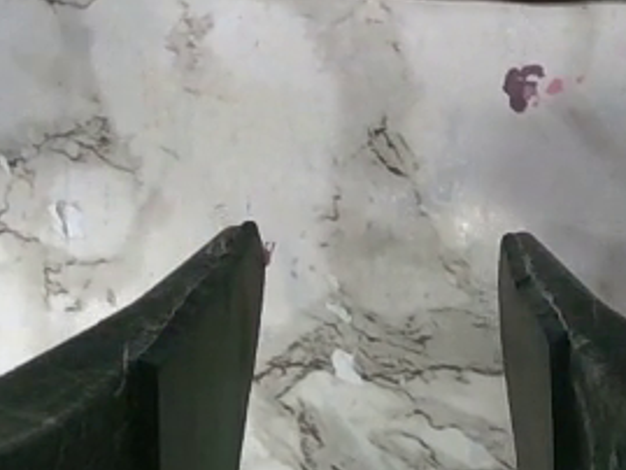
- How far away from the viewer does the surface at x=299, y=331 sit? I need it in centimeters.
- Close to 21.4 cm.
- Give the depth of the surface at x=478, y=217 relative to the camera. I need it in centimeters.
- Roughly 18.0 cm.
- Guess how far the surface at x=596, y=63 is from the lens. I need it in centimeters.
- Roughly 15.9 cm from the viewpoint.
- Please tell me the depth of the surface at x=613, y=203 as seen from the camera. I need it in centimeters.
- About 16.2 cm from the camera.
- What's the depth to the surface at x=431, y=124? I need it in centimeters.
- 18.2 cm.
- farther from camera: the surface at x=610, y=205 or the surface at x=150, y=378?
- The surface at x=610, y=205 is the farther one.
